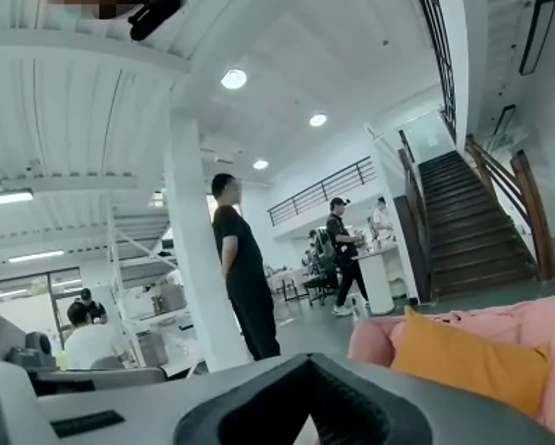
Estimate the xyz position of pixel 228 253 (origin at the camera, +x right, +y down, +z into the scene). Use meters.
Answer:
(-0.336, 0.209, 1.433)

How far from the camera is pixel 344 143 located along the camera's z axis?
6.778 metres

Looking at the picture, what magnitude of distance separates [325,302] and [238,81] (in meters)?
4.949

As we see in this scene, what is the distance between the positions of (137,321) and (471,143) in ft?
17.559

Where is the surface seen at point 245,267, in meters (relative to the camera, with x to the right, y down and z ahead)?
(-0.230, 0.315, 1.468)

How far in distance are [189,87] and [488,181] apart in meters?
4.536

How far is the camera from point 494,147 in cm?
297.4

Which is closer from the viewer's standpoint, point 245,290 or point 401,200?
point 245,290

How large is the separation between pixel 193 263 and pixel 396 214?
2137 mm

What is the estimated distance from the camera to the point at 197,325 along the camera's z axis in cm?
138.9

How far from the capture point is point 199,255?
1474 mm

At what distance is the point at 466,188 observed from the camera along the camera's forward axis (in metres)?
3.069

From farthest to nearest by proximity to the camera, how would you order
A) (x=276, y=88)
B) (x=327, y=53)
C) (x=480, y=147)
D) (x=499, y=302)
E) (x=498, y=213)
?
(x=276, y=88) → (x=327, y=53) → (x=480, y=147) → (x=498, y=213) → (x=499, y=302)

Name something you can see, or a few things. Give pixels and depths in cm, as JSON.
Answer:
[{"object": "cushion", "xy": [476, 365], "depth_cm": 25.7}]

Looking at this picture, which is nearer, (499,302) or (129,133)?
(499,302)

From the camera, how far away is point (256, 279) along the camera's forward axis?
1.471 metres

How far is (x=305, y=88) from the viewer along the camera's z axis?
17.041 ft

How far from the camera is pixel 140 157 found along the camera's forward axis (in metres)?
2.516
